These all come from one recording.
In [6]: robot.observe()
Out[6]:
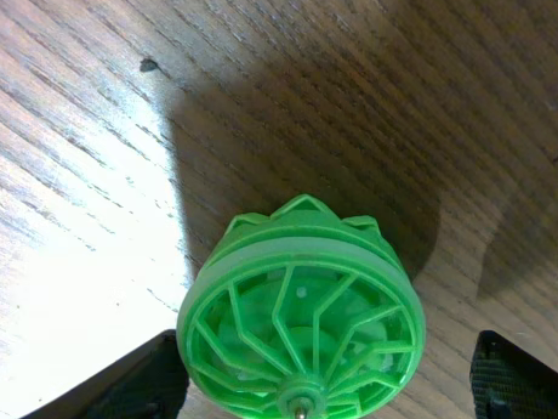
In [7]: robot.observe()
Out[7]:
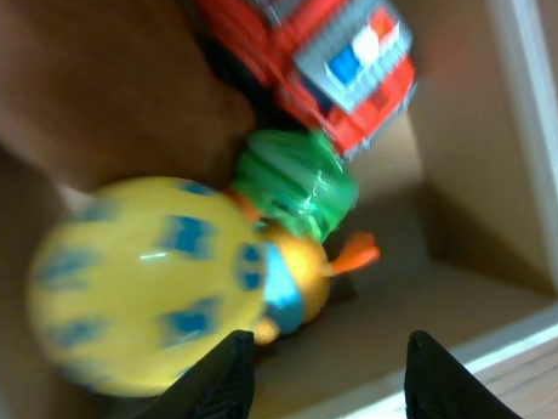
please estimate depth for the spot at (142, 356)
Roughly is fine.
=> 5 inches.
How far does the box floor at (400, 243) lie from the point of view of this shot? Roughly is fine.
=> 9 inches.
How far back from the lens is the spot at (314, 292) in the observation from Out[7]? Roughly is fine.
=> 7 inches.
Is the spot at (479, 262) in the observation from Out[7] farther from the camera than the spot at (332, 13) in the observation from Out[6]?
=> Yes.
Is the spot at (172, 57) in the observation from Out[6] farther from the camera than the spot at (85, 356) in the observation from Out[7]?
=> No.
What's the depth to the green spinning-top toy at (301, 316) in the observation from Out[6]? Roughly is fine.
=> 3 inches.
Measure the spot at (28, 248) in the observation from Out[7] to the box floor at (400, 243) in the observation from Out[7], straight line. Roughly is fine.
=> 7 inches.
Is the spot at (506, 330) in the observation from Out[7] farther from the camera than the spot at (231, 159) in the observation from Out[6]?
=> Yes.
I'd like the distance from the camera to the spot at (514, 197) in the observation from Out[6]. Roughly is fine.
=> 3 inches.
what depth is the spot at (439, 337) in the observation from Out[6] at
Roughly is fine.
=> 4 inches.
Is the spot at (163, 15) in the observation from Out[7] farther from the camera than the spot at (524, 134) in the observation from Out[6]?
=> Yes.
